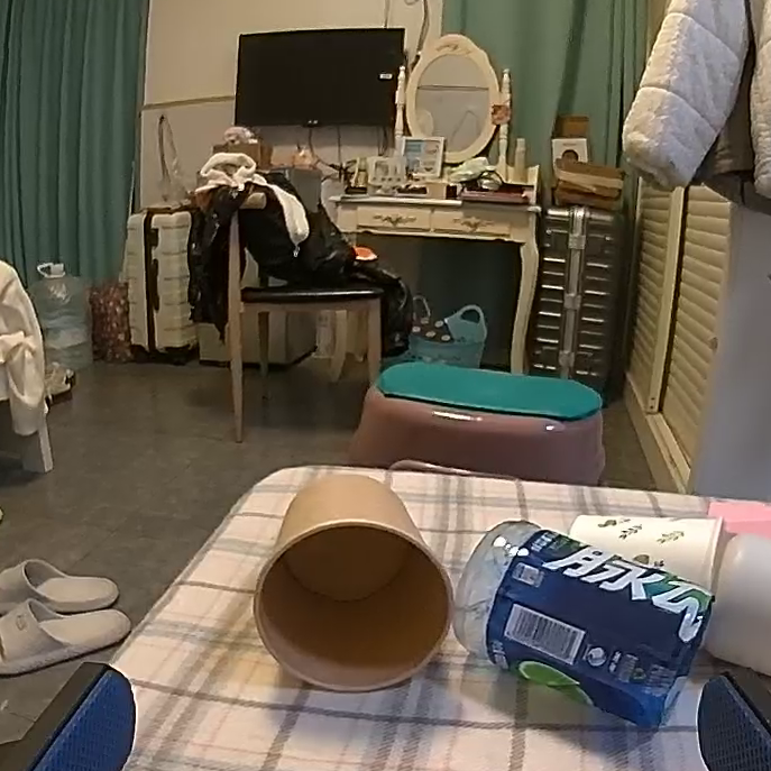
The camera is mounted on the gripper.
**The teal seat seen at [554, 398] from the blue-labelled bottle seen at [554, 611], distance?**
about 0.665 m

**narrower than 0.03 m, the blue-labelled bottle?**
no

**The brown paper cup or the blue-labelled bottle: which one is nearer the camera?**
the blue-labelled bottle

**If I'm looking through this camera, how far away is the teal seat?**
about 0.922 m

